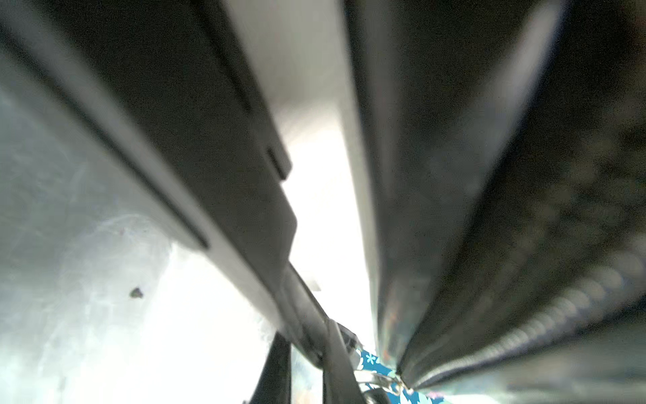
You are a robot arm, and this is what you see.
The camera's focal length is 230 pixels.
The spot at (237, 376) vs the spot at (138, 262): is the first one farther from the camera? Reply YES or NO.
YES
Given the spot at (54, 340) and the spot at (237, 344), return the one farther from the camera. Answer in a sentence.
I think the spot at (237, 344).
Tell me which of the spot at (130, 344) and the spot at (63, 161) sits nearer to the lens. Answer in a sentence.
Pretty sure it's the spot at (63, 161).
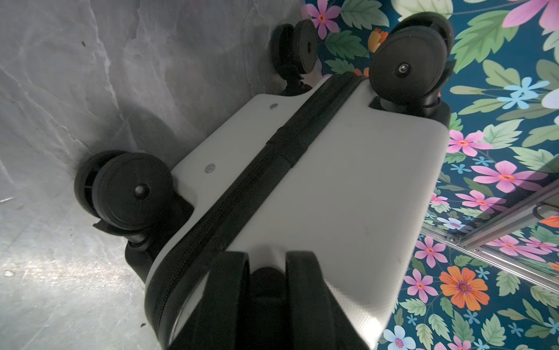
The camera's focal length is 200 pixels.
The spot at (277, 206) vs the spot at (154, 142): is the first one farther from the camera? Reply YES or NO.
NO
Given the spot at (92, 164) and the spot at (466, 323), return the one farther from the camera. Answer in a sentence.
I think the spot at (466, 323).
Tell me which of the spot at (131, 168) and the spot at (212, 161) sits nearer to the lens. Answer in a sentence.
Pretty sure it's the spot at (131, 168).
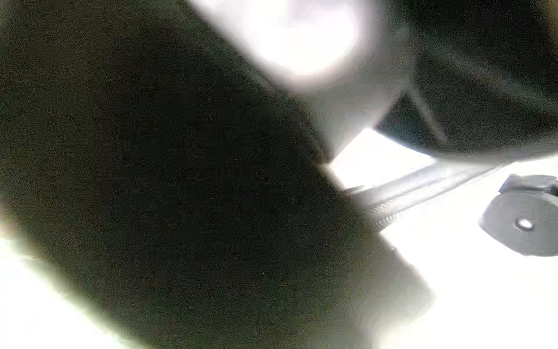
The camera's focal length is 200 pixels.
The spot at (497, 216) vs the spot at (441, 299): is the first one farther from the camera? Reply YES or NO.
YES
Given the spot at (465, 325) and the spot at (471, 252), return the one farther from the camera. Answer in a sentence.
I think the spot at (471, 252).
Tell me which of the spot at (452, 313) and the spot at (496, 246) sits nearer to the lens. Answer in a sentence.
Pretty sure it's the spot at (452, 313).
